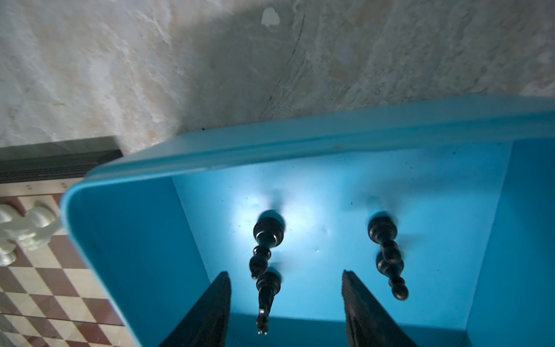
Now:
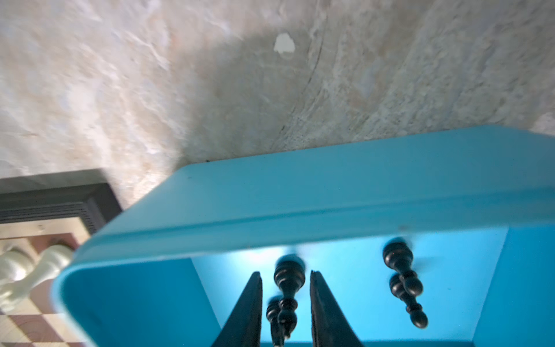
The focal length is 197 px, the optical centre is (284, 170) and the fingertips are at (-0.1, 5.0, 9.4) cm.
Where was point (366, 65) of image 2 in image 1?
[345, 35]
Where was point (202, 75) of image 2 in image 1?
[198, 48]
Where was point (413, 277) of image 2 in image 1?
[393, 247]
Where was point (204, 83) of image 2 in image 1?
[200, 56]
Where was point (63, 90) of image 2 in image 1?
[85, 64]
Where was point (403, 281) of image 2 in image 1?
[383, 251]
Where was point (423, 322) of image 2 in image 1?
[404, 294]
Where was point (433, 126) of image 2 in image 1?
[413, 96]
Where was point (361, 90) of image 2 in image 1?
[341, 60]
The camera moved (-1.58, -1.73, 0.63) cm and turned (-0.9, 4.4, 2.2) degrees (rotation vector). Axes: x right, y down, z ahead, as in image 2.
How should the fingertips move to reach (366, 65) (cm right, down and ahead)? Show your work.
In image 1: (345, 35)
Lens distortion: small
Without the rotation = (345, 35) rotated by (0.9, -4.4, -2.2) degrees = (324, 31)
Shift in x = 324 - 366 = -42 px
Pixels from centre = 324 - 284 = 40 px
Depth = (focal length * move right - pixels from centre * move ahead) / shift = (197 * (-1.58) - 40 * 0.63) / (-42) = (-311.26 - 25.2) / (-42) = -336.46 / (-42) = 8.0 cm
Right of the camera ≈ 3.3 cm
Down from the camera ≈ -4.0 cm
From the fingertips = (right, down, depth) - fingertips = (3.3, -4.0, 8.0) - (-0.1, 5.0, 9.4) = (3.4, -9.0, -1.4) cm
Between the fingers? no
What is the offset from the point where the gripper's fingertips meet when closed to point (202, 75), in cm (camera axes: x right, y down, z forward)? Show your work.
In image 1: (198, 48)
Lens distortion: small
Without the rotation = (198, 48) rotated by (0.9, -4.4, -2.2) degrees = (173, 43)
Shift in y = 43 - 75 = -32 px
Pixels from centre = 43 - 170 = -127 px
Depth = (focal length * move down - pixels from centre * move ahead) / shift = (197 * (-1.73) - (-127) * 0.63) / (-32) = (-340.81 - (-80.01)) / (-32) = -260.8 / (-32) = 8.2 cm
Right of the camera ≈ -3.4 cm
Down from the camera ≈ -3.7 cm
From the fingertips = (right, down, depth) - fingertips = (-3.4, -3.7, 8.2) - (-0.1, 5.0, 9.4) = (-3.3, -8.7, -1.2) cm
Between the fingers? no
